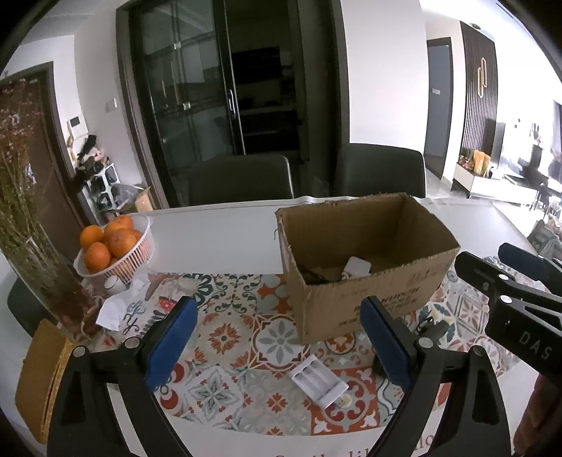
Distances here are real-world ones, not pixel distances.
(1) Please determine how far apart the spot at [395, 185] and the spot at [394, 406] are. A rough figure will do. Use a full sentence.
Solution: From the spot at [395, 185] to the spot at [394, 406] it is 76 cm.
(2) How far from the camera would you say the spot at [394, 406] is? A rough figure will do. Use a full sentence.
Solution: The photo places the spot at [394, 406] at a depth of 20 cm.
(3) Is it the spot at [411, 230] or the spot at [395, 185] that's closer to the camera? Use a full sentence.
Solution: Of the spot at [411, 230] and the spot at [395, 185], the camera is closer to the spot at [411, 230].
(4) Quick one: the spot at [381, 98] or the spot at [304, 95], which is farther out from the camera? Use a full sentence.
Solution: In this photo, of the spot at [304, 95] and the spot at [381, 98], the more distant one is the spot at [304, 95].
